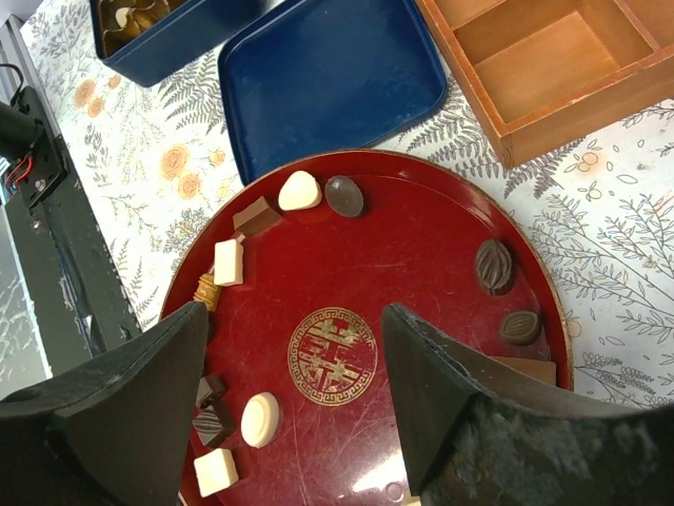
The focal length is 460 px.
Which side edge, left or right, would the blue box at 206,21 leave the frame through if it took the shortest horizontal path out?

left

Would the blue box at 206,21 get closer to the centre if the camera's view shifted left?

yes

